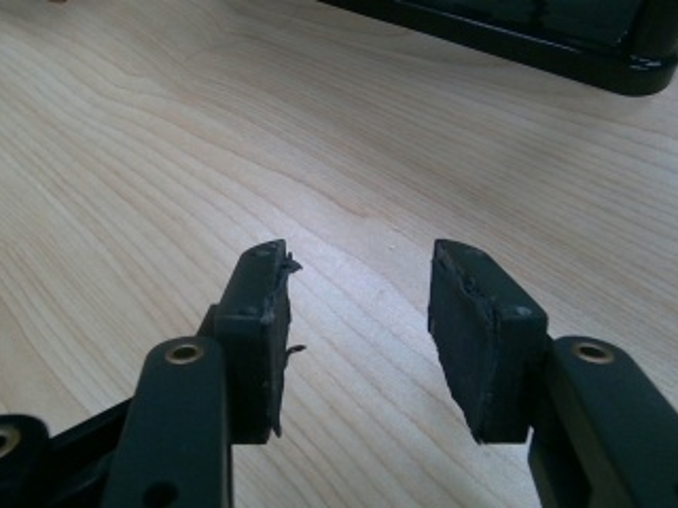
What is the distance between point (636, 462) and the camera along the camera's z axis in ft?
0.168

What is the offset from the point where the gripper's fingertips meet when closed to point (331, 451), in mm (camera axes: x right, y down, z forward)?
(-7, 52, 24)

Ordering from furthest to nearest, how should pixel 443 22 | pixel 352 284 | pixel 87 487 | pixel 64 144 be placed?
pixel 64 144
pixel 443 22
pixel 352 284
pixel 87 487

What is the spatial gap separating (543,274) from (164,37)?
0.771ft

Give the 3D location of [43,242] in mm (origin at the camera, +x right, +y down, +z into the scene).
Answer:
(-131, -5, 199)

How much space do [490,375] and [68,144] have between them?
9.21 inches

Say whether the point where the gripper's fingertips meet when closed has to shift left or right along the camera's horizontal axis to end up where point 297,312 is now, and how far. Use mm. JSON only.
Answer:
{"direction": "left", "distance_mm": 19}

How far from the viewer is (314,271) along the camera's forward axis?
0.166 metres

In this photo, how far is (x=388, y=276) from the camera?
16.0cm

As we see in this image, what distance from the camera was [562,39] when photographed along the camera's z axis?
18.2cm

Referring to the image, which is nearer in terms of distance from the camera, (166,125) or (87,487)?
(87,487)

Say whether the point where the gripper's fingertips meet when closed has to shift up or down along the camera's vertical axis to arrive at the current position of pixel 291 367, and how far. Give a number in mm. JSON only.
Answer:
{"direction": "down", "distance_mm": 31}

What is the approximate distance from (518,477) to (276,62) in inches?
7.91

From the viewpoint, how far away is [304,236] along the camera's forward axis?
6.87 inches

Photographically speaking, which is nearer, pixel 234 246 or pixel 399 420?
pixel 399 420

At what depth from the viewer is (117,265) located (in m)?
0.185

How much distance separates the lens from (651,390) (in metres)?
0.063

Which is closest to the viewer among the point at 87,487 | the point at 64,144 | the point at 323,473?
the point at 87,487

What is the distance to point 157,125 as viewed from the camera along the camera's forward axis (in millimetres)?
221

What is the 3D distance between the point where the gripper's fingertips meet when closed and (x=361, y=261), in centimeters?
5.3

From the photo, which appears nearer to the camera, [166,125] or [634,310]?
[634,310]

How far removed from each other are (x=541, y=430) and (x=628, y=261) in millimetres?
100

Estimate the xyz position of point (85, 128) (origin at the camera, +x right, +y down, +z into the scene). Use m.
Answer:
(-0.130, -0.065, 0.231)

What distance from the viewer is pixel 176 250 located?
0.599 feet

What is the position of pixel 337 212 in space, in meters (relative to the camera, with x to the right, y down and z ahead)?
(-0.001, -0.016, 0.177)

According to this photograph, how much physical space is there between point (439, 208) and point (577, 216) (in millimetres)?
45

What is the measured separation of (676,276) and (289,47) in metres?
0.190
